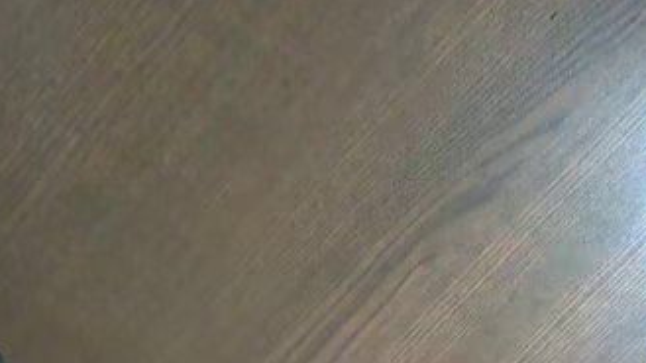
The distance between the camera and the point at (222, 10) comes out to 12.6 inches.
Measured in 3D, the distance from the point at (222, 10) to the point at (350, 97) is 3.1 inches.
Looking through the camera, the point at (350, 97) is about 12.8 inches away.
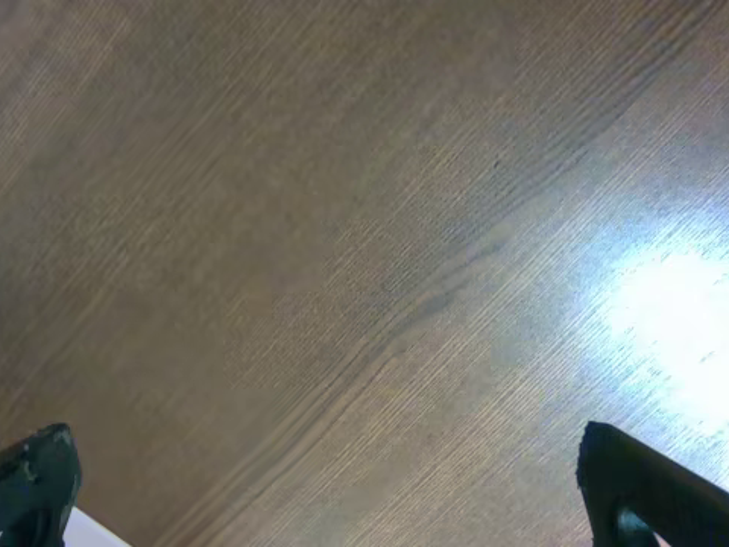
The distance between the camera and the point at (427, 508) comes out to 13.7 inches.
Measured in 3D, the distance from the point at (691, 442) to the point at (594, 294) is 4.8 inches.
Looking through the camera, the point at (31, 26) is about 11.9 inches away.
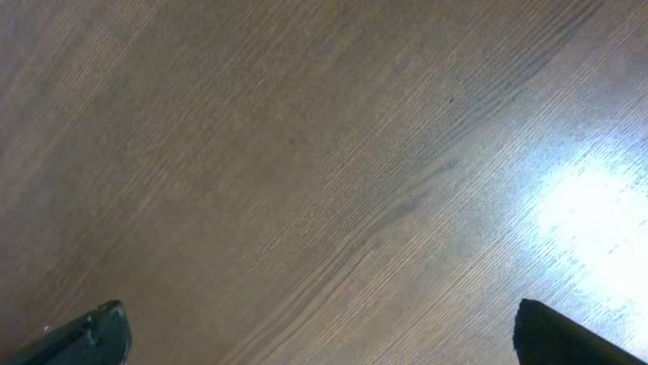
The distance between the camera and the point at (48, 288) comes out to 13.5 inches.
Measured in 3D, the distance from the point at (494, 360) to the point at (128, 145) is 14.9 inches.
Looking through the camera, the point at (494, 360) is about 13.4 inches away.
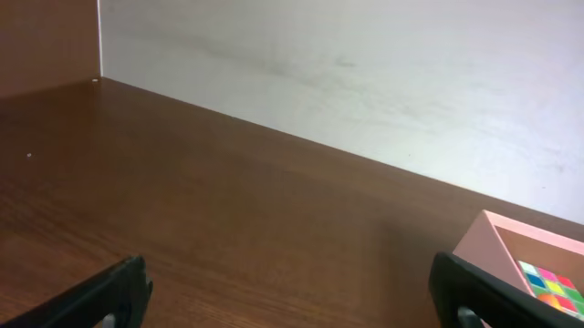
The distance between the camera and the point at (291, 32) comes out to 21.8 inches.
Measured in 3D, the distance from the point at (291, 32) to the point at (14, 115) is 18.5 inches.
Looking through the camera, the point at (237, 206) is about 15.3 inches away.
